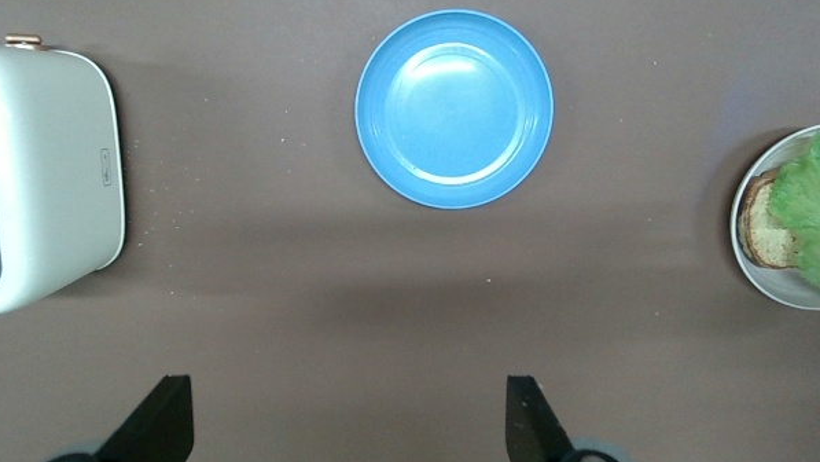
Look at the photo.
[request] For a straight-on approach to the toaster at (x=30, y=151), what lateral and vertical repositioning does the gripper need first? Use cm.
[reply] left: 27.4 centimeters / up: 6.6 centimeters
[request] For a straight-on approach to the blue plate at (x=455, y=102), what lateral and vertical repositioning does the gripper need first? Use cm.
[reply] right: 8.2 centimeters / up: 11.2 centimeters
[request] From the tips of the fingers, how far forward along the approach axis is the toaster at (x=30, y=151)? Use cm.
[reply] 26.6 centimeters
